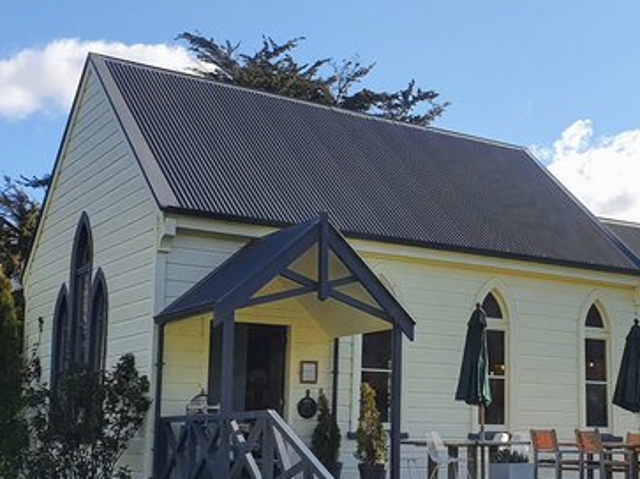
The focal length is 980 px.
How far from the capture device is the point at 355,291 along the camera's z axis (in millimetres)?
15481

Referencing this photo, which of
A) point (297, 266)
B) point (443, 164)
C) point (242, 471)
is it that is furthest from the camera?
point (443, 164)

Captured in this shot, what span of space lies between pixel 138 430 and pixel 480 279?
662cm

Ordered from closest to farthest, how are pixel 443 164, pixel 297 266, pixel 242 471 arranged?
1. pixel 242 471
2. pixel 297 266
3. pixel 443 164

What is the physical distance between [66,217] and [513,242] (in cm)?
875

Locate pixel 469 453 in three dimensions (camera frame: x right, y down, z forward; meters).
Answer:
(2.29, 3.29, 14.71)

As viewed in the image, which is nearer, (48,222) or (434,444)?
(434,444)

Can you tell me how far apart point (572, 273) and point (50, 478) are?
10.1m

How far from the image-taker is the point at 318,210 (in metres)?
16.8

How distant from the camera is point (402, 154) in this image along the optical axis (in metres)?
20.1

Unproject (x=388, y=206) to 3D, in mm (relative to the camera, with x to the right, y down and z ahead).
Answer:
(1248, -584, 17715)

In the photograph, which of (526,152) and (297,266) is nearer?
(297,266)

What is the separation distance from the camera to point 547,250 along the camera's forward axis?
18247mm

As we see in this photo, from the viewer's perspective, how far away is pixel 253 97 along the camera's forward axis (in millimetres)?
19791

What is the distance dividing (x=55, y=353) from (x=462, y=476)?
27.2ft

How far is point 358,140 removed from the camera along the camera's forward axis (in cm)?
1989

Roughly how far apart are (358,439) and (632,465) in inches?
169

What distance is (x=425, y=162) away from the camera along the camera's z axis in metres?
20.1

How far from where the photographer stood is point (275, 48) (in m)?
41.9

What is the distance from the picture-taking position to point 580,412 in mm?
18126

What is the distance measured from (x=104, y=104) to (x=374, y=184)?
498cm

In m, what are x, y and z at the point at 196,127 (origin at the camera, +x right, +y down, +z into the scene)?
(-2.11, -1.94, 17.89)
